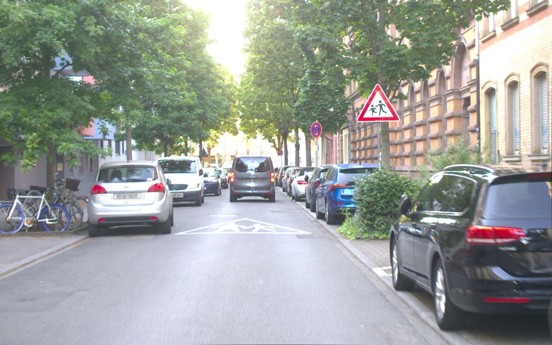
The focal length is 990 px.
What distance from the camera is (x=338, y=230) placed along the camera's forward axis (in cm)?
2233

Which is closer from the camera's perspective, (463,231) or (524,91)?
(463,231)

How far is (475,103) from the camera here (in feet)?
103

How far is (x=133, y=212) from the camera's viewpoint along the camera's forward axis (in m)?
20.7

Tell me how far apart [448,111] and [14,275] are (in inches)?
899

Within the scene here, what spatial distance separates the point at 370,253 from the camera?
16.7 meters

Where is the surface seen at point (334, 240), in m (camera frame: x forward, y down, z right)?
(19.81, 1.42, 1.21)

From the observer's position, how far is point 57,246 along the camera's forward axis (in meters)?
19.0

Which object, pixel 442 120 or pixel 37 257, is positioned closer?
pixel 37 257

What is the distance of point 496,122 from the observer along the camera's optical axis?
27.8 metres

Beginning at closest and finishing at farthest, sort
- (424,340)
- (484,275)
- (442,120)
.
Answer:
(484,275)
(424,340)
(442,120)

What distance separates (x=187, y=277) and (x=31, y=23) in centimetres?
807

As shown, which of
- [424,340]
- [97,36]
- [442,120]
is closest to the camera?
[424,340]

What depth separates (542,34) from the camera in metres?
22.7

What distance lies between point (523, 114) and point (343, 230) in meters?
6.08

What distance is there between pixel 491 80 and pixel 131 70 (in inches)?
420

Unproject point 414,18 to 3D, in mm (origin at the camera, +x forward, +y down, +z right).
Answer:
(20924, -3169, 2984)

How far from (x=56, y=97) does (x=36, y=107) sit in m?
0.50

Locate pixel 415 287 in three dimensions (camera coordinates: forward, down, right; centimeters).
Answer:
(1125, 135, 161)

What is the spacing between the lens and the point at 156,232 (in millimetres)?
22846

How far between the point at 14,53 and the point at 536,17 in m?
11.9

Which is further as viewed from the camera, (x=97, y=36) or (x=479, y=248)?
(x=97, y=36)

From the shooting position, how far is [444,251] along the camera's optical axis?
7.87 metres
